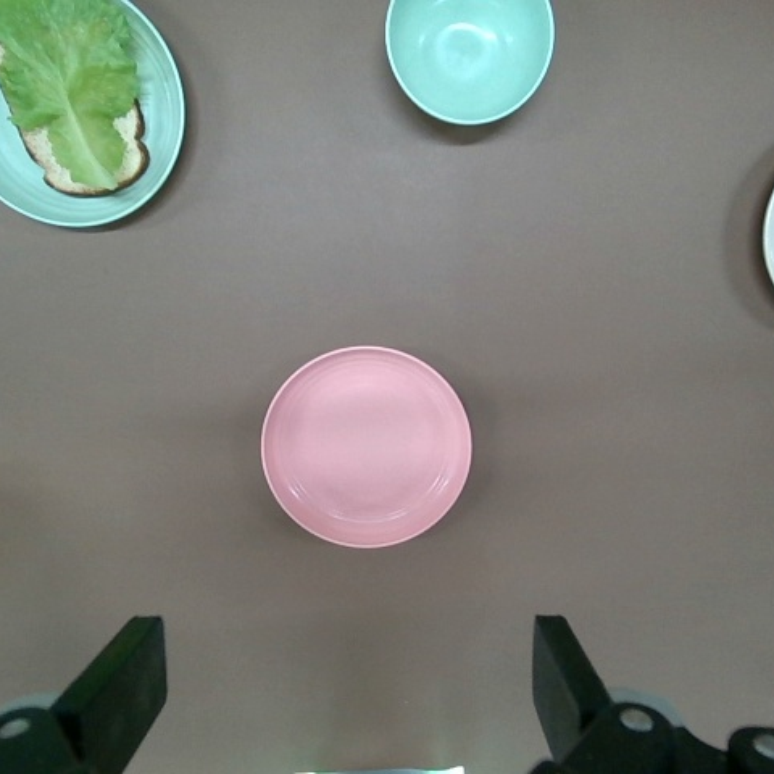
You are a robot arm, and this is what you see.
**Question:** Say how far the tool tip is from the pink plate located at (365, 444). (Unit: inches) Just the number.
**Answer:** 17.5

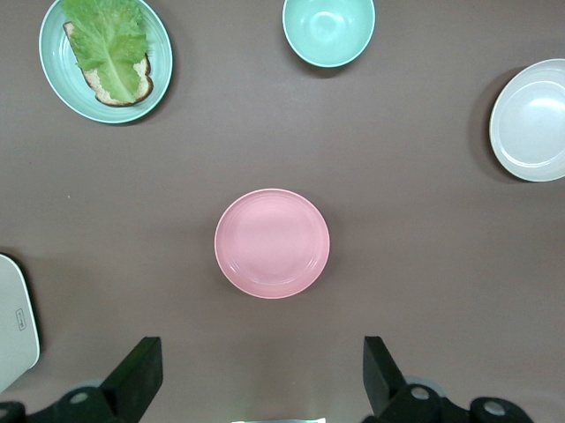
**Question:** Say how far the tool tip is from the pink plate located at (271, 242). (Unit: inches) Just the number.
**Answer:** 17.5

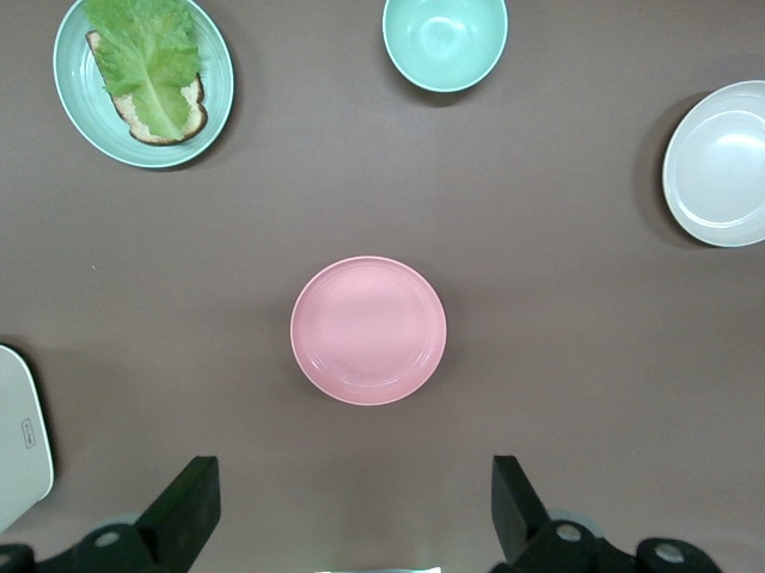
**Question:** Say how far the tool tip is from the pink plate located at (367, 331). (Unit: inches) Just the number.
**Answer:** 17.5

